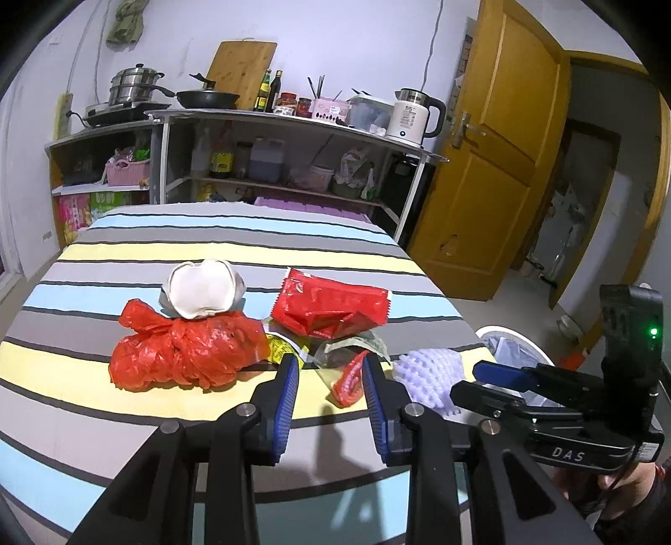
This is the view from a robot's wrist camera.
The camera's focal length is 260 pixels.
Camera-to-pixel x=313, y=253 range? about 37.7 centimeters
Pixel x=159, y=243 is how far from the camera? about 30.0 centimeters
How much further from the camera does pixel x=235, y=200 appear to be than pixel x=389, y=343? about 95.4 centimeters
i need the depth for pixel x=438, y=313 about 32.7 centimeters
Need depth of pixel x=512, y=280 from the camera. about 213.6 centimeters
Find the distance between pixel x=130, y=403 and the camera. about 13.1 centimeters
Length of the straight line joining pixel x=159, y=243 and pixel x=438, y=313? about 40.1 centimeters
